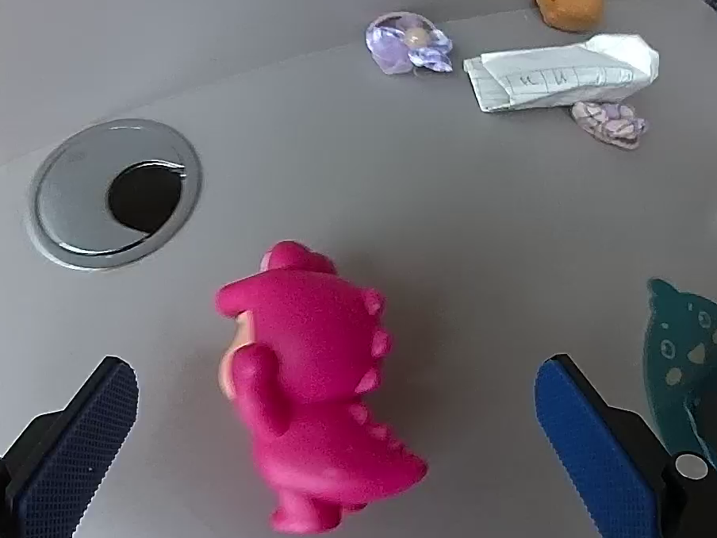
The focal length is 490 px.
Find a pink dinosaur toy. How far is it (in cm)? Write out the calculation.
Position in the image: (316, 390)
Endpoints: (232, 405), (382, 366)
Apparent size = sqrt((382 - 232)^2 + (405 - 366)^2) = 155 px
True size ≈ 3.1 cm
Distance = focal length * true size / apparent size = 490 * 3.1 / 155 = 9.8 cm
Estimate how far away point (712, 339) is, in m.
0.14
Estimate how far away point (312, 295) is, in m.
0.10
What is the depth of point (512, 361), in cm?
13.2
